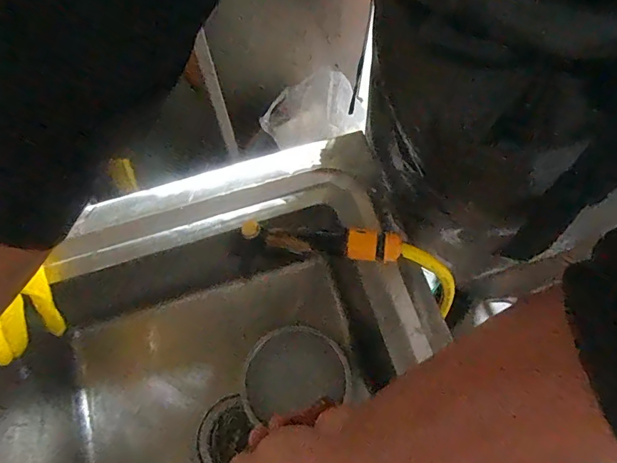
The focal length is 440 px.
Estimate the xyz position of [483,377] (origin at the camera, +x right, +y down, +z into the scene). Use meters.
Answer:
(0.114, 0.095, 0.284)

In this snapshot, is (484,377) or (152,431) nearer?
(484,377)

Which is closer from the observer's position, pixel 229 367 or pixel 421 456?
pixel 421 456

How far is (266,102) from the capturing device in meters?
1.055

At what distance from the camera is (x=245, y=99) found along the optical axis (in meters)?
1.033

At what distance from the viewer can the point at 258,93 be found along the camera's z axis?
1.040 metres

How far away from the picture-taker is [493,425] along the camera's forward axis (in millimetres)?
266

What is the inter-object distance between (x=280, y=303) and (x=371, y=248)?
10.98 inches

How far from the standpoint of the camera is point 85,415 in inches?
24.12

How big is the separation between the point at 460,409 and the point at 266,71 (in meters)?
0.909

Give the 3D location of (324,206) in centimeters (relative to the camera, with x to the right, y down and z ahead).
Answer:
(1.9, -3.0, 52.4)

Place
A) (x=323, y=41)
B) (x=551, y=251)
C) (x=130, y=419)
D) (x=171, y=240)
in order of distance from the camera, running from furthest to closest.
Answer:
(x=323, y=41)
(x=130, y=419)
(x=171, y=240)
(x=551, y=251)

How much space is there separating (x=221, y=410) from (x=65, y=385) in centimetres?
21.9

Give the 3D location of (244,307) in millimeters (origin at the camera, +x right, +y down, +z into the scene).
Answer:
(-102, 121, 698)

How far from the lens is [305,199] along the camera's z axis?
1.727 feet

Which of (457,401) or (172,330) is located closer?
(457,401)

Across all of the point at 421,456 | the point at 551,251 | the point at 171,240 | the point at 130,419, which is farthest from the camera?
the point at 130,419

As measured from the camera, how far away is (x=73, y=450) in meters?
0.581

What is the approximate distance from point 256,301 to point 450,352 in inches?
17.18

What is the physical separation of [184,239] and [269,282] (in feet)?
0.723

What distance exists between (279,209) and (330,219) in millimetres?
62

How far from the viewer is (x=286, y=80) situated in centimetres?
104.2

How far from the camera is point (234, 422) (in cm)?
62.8
